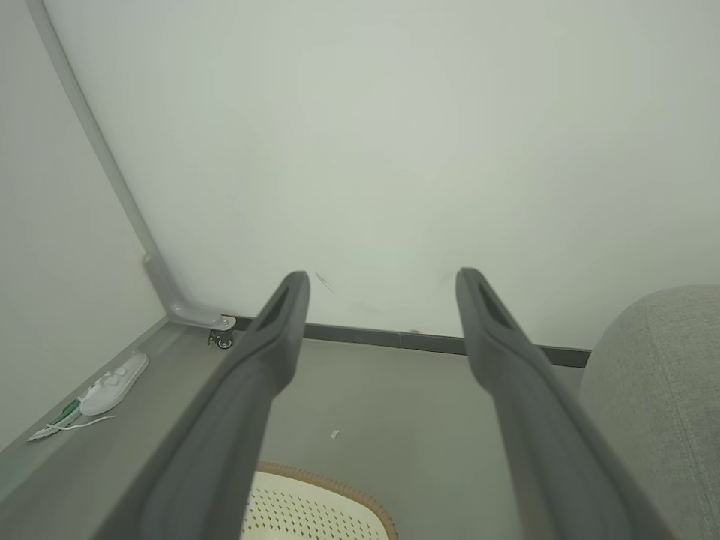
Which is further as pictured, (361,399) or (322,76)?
(361,399)

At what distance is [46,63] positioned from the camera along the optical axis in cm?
67.8

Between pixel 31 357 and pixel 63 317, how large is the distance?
0.09 meters

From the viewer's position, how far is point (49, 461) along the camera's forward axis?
722 millimetres

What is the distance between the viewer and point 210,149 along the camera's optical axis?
2.312 ft

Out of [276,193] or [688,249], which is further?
[276,193]

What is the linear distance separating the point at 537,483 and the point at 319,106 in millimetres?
608

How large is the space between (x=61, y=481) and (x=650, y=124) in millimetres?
1104

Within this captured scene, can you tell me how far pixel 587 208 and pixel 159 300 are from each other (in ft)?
3.05

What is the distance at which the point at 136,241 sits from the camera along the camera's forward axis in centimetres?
86.6

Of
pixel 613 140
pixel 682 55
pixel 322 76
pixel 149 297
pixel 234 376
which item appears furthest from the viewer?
pixel 149 297

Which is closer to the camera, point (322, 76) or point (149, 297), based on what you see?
point (322, 76)

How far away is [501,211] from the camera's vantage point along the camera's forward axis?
573 millimetres

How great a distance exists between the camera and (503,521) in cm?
49.7

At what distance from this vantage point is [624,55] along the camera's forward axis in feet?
1.37

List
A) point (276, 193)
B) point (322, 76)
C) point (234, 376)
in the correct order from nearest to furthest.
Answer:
1. point (234, 376)
2. point (322, 76)
3. point (276, 193)

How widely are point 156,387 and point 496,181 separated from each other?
836 millimetres

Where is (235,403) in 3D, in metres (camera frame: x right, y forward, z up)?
(-0.023, 0.070, -0.025)

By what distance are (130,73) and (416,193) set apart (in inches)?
22.41

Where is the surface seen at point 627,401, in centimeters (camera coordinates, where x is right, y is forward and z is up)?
(22.8, 31.3, -11.3)

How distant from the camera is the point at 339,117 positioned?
58.3 cm

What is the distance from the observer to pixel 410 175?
1.944 ft

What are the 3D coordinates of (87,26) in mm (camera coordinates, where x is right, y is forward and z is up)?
(-490, 650, 438)
